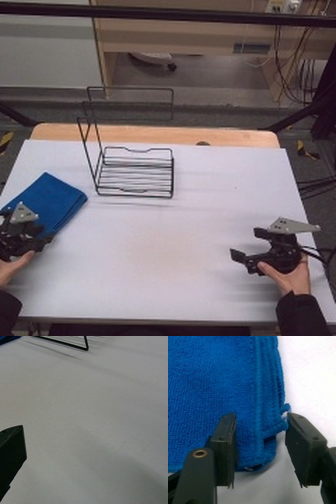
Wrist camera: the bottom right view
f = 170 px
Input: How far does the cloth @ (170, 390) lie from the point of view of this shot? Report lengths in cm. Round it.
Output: approx. 11 cm
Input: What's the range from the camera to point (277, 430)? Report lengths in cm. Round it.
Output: approx. 9 cm
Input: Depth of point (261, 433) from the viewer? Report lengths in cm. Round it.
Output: approx. 10 cm
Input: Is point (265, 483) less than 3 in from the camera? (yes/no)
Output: no
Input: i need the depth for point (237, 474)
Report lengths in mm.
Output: approx. 112 mm
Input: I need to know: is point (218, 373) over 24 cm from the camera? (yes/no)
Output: no
